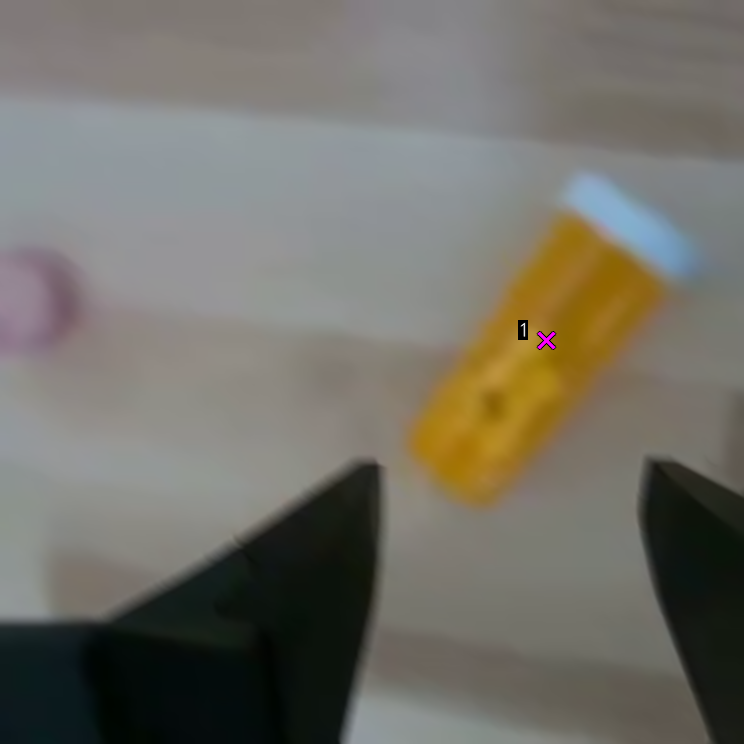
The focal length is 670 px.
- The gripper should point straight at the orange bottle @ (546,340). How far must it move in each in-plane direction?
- 0.3 inches right, 0.6 inches up
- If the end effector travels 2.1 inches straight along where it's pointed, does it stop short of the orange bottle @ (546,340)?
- no
